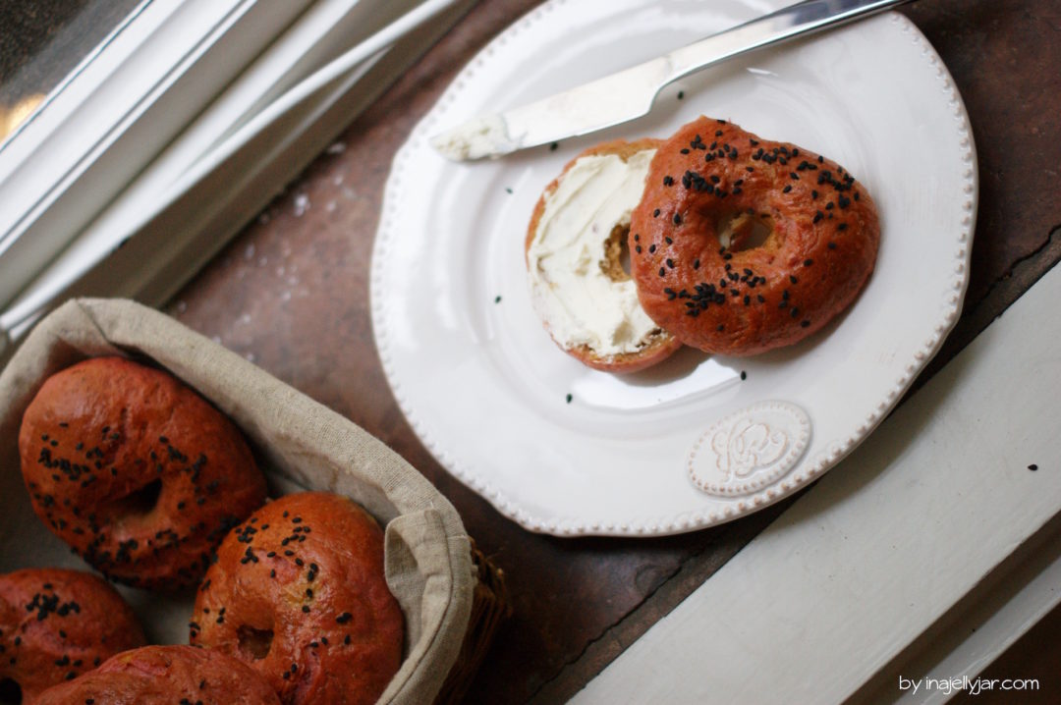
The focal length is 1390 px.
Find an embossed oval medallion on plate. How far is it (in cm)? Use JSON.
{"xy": [750, 449], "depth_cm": 50.7}
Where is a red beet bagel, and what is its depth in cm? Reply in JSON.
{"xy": [135, 469], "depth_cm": 54.3}
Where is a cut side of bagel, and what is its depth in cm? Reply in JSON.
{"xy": [593, 260], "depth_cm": 55.1}
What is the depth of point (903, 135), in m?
0.51
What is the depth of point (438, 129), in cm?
60.4
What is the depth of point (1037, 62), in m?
0.53
